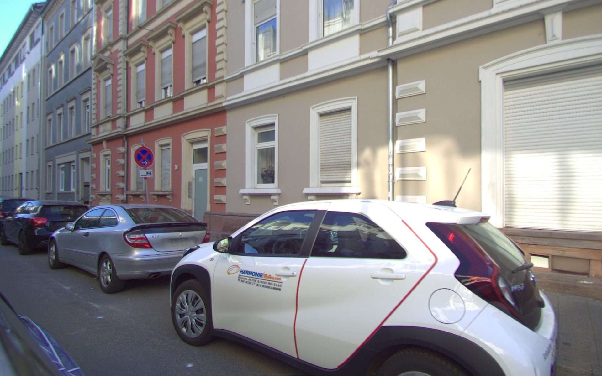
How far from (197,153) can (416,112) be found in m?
8.39

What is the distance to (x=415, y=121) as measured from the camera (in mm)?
5942

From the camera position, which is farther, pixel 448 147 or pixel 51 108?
pixel 51 108

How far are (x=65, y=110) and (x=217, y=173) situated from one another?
55.9 feet

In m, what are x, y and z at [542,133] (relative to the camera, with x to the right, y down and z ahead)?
(3.91, -0.83, 4.97)

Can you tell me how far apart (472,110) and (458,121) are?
275mm

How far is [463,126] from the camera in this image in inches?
214

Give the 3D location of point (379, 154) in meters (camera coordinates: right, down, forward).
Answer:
(1.76, -0.67, 6.65)

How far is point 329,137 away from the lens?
7661 millimetres

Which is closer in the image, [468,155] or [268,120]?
[468,155]

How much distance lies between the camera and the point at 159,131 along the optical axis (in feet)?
41.5

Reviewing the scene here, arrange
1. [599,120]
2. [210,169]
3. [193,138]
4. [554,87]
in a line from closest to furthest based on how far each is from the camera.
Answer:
[599,120], [554,87], [210,169], [193,138]

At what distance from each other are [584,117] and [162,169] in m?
12.6

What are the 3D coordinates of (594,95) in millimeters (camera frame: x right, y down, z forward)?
(4394, -1312, 4603)

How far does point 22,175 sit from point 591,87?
37016 millimetres

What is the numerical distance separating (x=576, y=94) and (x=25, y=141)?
35.7m

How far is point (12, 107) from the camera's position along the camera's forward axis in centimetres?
3163

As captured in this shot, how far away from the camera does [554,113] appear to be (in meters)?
4.87

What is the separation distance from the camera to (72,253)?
584cm

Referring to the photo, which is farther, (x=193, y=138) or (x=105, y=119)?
(x=105, y=119)

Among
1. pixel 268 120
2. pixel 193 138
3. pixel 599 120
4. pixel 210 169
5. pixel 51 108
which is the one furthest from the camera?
pixel 51 108

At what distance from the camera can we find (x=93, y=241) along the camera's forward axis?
5232mm

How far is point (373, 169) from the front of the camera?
22.0ft
